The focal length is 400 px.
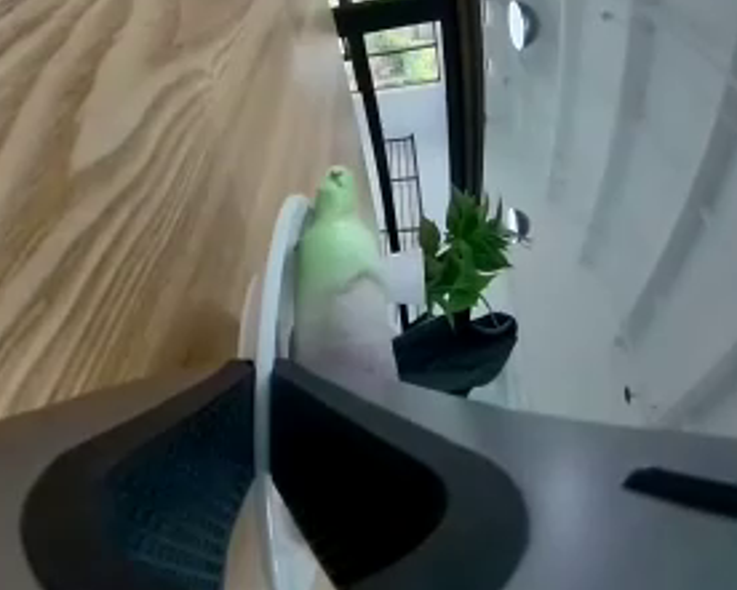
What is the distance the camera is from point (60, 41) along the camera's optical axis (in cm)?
7.0

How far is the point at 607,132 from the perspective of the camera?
4.411 metres

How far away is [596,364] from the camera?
5335mm

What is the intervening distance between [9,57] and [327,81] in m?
0.428

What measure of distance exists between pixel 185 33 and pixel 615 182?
552.7 cm

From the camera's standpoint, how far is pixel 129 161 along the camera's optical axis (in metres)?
0.106

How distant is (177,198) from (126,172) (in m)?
0.031

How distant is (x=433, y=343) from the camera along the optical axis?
4.319 feet

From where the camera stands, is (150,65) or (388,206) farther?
(388,206)

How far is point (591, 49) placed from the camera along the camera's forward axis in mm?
4019

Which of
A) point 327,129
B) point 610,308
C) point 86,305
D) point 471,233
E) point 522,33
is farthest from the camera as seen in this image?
point 610,308

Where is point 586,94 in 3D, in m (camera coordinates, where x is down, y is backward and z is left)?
(-2.233, -4.479, -2.782)

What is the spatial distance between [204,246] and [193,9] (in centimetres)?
10.8

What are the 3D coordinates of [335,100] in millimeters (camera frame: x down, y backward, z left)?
(-249, -482, 35)

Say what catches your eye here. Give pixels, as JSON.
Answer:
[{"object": "green cap", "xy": [329, 244]}]

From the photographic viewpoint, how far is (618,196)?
15.233 feet

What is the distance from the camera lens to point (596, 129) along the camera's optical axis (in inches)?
180.39

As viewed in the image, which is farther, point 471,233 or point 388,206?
point 388,206
